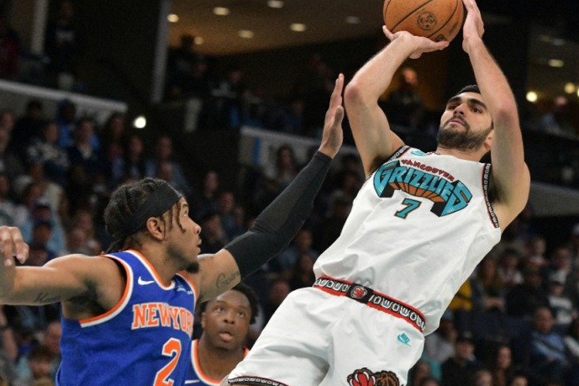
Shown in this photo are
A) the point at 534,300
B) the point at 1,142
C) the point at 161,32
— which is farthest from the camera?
the point at 161,32

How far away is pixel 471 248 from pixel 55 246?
26.2 feet

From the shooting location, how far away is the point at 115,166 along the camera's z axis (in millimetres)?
14820

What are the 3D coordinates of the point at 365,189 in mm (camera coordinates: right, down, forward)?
(319, -14, 5301)

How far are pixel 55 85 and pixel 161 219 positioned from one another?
38.5ft

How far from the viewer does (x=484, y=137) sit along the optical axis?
17.8 ft

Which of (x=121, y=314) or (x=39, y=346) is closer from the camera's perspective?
(x=121, y=314)

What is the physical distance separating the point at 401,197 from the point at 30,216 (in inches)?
325

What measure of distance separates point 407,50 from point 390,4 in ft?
1.29

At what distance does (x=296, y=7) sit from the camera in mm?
22457

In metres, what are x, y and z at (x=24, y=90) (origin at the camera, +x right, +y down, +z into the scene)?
(-3.34, -1.29, 16.00)

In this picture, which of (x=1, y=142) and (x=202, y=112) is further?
(x=202, y=112)

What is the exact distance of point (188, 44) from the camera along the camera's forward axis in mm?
19690

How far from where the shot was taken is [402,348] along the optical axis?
499 cm

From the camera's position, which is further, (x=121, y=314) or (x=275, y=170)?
(x=275, y=170)

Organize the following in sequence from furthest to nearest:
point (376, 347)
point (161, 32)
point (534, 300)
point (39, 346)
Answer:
point (161, 32) > point (534, 300) > point (39, 346) > point (376, 347)

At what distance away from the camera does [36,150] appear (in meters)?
14.1

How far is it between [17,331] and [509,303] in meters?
7.00

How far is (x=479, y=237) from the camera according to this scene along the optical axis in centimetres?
517

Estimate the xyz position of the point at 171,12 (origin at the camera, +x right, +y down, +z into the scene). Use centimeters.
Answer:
(-214, -328, 2309)

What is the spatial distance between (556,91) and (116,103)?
11029mm

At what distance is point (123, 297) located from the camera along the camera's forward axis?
4.95 metres

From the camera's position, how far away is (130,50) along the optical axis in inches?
766
